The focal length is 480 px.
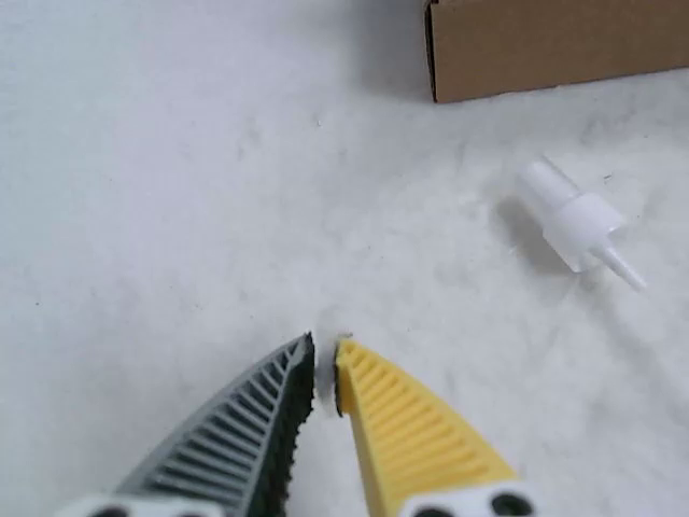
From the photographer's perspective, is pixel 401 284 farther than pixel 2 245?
No

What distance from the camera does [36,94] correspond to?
29.4 centimetres

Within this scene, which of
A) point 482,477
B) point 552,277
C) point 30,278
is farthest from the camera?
point 30,278

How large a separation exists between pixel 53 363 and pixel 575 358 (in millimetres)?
209

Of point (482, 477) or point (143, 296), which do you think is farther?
point (143, 296)

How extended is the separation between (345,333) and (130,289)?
104mm

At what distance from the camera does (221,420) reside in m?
0.10

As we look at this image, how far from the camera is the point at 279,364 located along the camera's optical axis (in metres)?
0.12

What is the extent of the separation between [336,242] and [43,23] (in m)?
0.28

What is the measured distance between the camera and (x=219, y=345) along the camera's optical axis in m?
0.19

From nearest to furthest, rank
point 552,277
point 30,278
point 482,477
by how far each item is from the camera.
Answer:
point 482,477, point 552,277, point 30,278

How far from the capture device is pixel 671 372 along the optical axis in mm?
152

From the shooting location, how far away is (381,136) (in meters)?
0.21

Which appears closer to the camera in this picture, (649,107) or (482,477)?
(482,477)

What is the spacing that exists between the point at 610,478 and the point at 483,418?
0.04m

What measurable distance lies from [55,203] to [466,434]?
9.56 inches

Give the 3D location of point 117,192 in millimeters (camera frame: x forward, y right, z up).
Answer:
(244, -115, 34)

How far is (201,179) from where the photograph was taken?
9.11 inches

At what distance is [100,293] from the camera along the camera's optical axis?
22.1 cm

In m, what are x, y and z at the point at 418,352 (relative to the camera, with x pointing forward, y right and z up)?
(0.171, 0.025, -0.033)

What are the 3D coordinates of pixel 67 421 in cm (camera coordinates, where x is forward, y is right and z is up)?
(19.7, -11.3, -6.5)

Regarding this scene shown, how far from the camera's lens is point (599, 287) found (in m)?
0.17

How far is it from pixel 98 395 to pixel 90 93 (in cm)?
17.8
